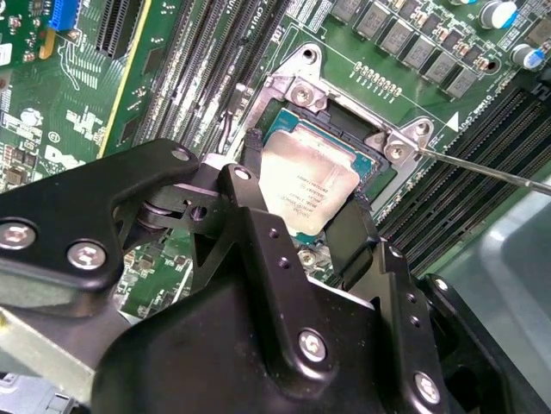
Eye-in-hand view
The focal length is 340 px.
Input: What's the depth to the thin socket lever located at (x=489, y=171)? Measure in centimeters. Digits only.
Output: 10.9
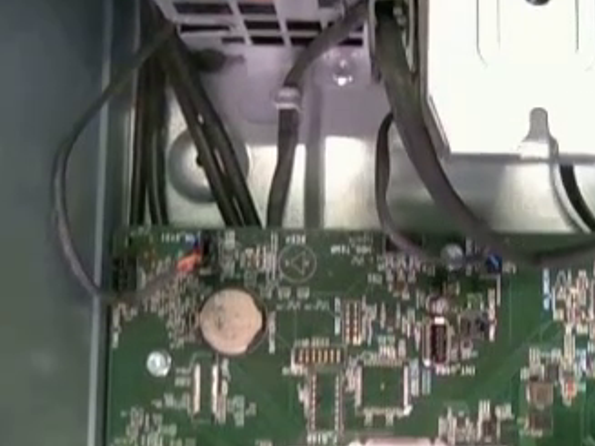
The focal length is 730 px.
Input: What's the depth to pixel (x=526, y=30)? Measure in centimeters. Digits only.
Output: 15.6
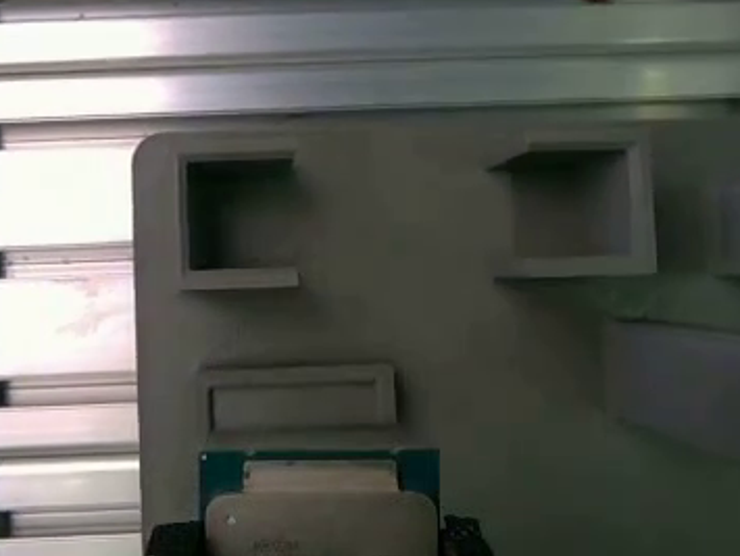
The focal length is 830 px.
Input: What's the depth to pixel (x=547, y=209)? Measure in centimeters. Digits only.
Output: 26.1
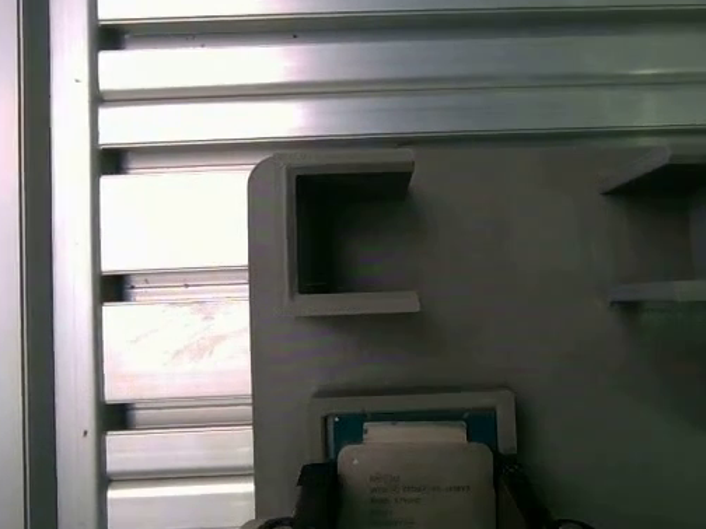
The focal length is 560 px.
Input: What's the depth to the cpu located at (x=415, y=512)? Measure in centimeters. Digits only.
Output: 14.7
